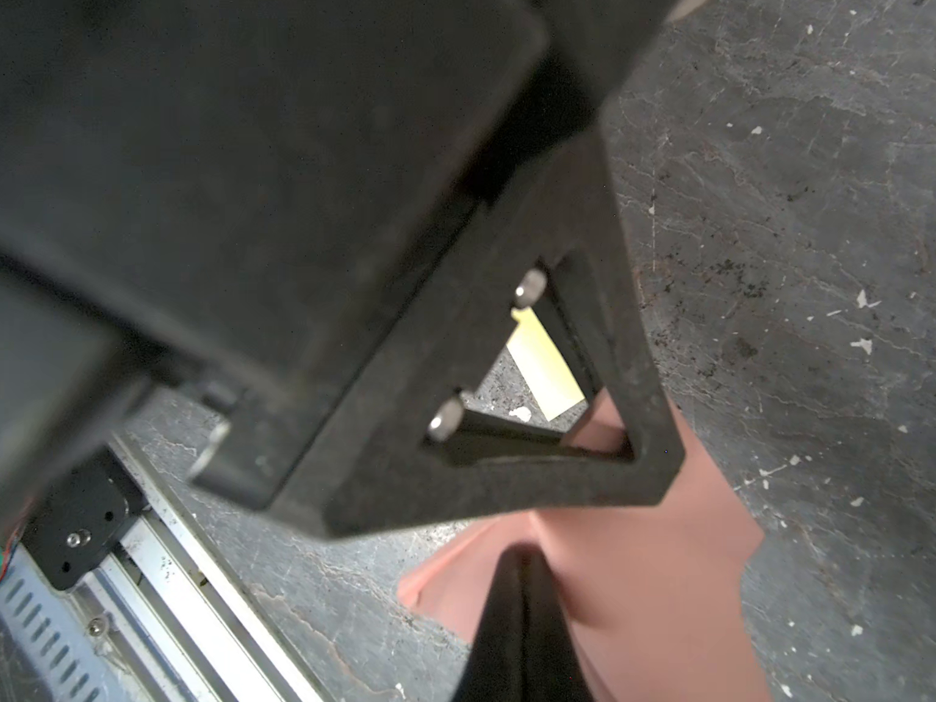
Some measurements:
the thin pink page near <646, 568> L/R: right
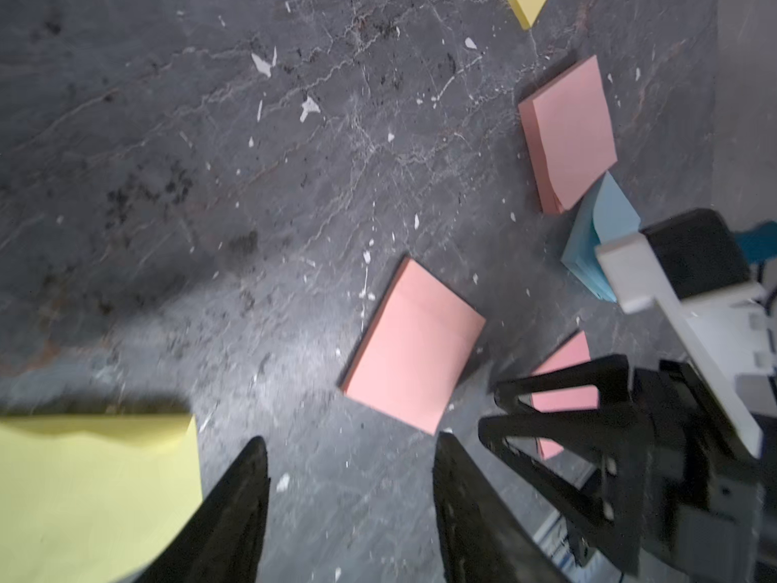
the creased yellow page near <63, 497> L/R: left
